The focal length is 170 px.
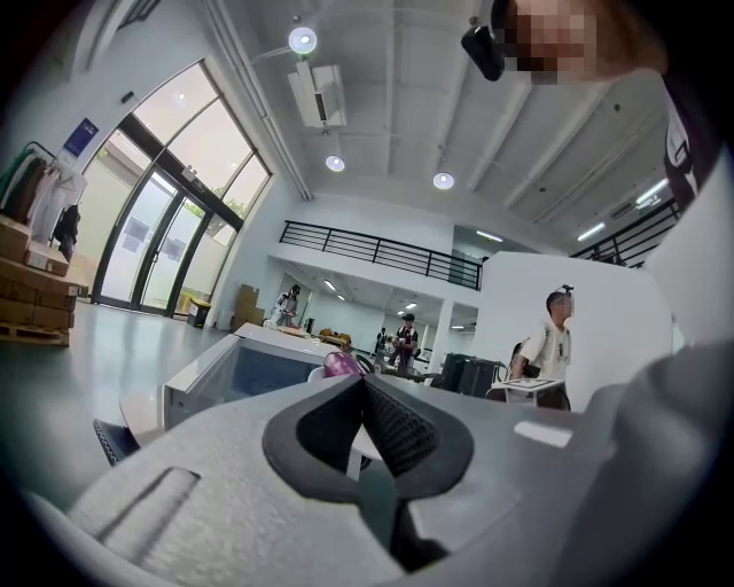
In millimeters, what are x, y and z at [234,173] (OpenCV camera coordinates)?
(-2850, -2577, 2806)

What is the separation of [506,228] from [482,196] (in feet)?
3.85

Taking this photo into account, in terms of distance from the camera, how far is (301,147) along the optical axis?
3.77 meters

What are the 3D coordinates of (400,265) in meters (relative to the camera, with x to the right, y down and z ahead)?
(0.870, -0.644, 4.169)

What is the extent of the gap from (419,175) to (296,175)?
3398 millimetres

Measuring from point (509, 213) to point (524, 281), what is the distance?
3050 millimetres

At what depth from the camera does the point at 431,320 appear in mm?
4970

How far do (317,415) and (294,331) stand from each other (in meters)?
2.84

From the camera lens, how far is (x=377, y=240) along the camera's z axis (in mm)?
4335

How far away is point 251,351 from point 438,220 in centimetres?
500.6

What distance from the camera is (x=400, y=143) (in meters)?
3.43

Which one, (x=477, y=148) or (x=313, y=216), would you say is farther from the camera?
(x=313, y=216)

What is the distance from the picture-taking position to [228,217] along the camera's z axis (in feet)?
9.95

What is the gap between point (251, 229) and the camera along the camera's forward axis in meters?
3.55

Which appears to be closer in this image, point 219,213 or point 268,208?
point 219,213

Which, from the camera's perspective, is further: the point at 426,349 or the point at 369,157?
the point at 426,349

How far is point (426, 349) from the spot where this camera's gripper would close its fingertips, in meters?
5.39

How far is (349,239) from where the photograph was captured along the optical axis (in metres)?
4.36

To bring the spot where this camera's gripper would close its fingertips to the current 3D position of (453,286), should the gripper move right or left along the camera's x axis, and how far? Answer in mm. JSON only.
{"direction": "right", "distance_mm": 2184}

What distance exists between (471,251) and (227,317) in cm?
646.2

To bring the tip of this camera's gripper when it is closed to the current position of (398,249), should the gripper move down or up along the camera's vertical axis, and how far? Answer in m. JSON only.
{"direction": "up", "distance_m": 1.112}

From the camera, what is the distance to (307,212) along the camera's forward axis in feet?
15.39

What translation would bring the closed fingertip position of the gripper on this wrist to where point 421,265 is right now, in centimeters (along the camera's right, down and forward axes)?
(138.2, -70.4, 404.3)

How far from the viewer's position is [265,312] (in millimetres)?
4574

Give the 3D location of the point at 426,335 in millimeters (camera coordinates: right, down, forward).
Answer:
(1853, 1341, 5045)
